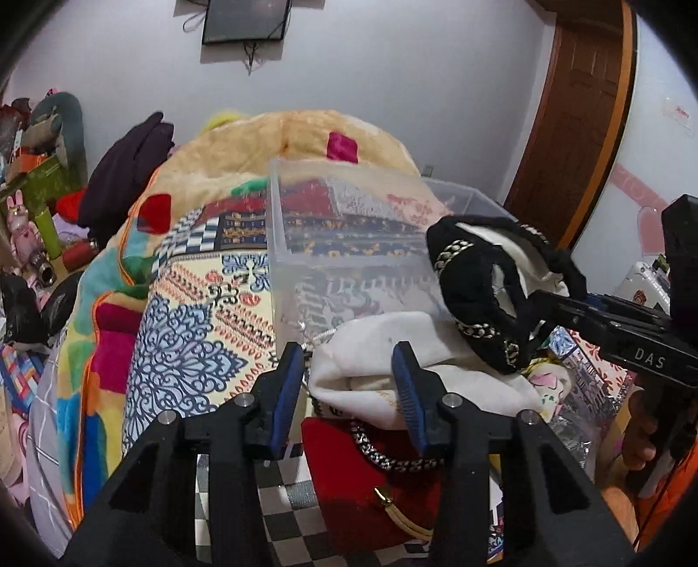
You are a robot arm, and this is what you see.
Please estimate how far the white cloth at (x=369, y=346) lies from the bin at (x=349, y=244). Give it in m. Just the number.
0.167
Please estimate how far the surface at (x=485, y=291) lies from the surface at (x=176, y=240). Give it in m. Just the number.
0.286
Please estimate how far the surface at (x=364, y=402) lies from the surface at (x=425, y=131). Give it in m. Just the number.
1.767
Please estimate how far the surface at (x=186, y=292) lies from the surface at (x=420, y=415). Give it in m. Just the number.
0.188
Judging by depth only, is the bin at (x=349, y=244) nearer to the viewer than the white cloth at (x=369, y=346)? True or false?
False
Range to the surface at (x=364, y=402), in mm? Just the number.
108
